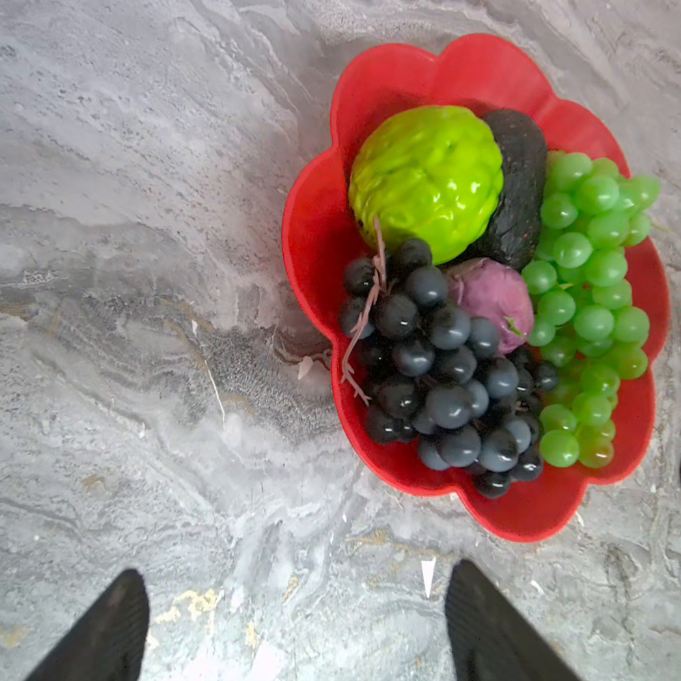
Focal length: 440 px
> If the fruit bowl at x=480, y=75 were pushed a little toward the left edge of the frame, would it get farther from the centre?
A) yes
B) no
B)
> In a horizontally flipped print of this photo, which half, left or right, should you tell a friend to check for the part of the fruit bowl at x=480, y=75?
A) right
B) left
B)
